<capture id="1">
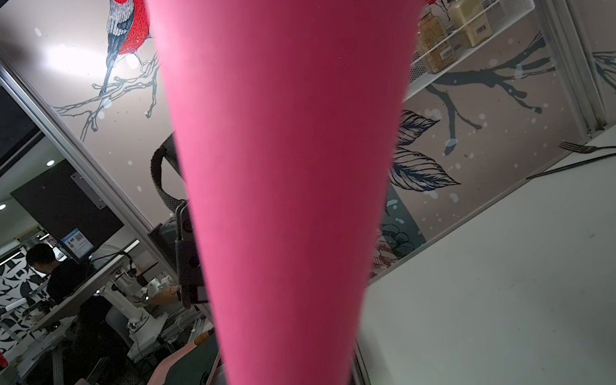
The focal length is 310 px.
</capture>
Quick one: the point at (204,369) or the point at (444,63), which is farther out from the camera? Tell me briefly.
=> The point at (204,369), I'd say.
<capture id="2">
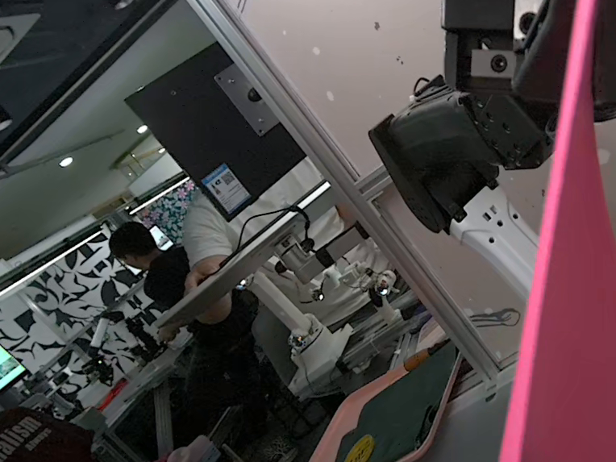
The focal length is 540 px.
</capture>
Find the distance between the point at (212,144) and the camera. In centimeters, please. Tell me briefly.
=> Depth: 94.7 centimetres.
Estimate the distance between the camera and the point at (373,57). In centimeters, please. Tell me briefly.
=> I'd estimate 75.4 centimetres.
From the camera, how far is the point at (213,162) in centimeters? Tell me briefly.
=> 94.7 centimetres or so.
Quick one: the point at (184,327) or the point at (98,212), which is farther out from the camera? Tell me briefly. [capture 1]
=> The point at (184,327) is farther.
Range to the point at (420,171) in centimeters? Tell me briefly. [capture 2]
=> I'd estimate 48.5 centimetres.
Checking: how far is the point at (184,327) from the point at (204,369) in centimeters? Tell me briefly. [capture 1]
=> That's roughly 45.8 centimetres.
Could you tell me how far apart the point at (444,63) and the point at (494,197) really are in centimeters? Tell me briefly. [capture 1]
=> Best guess: 34.4 centimetres.
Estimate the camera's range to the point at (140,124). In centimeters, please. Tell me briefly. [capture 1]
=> Around 69.5 centimetres.
